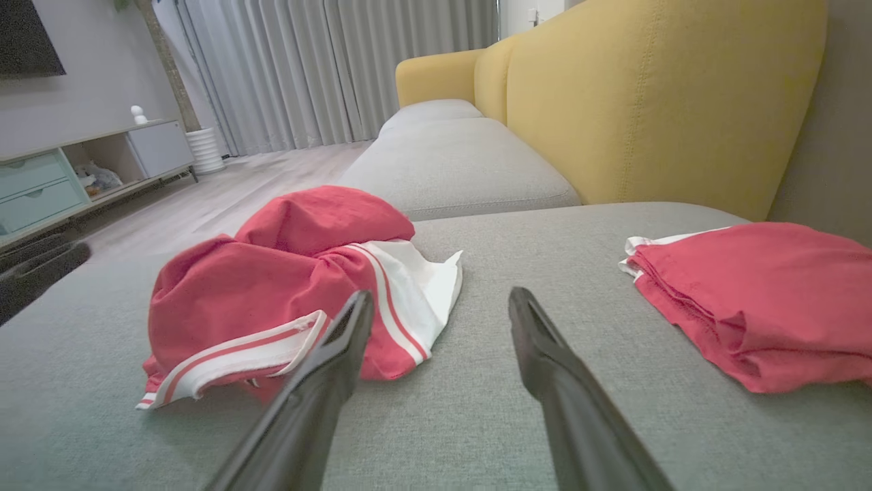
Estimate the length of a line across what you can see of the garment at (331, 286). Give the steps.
Actual size ~ 22.0 cm
Edges: (149, 317), (458, 265)
Size in pixels = sqrt((458 - 149)**2 + (317 - 265)**2) = 313 px
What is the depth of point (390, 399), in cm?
21.2
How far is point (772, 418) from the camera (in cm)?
17.8
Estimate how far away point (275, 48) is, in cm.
314.2
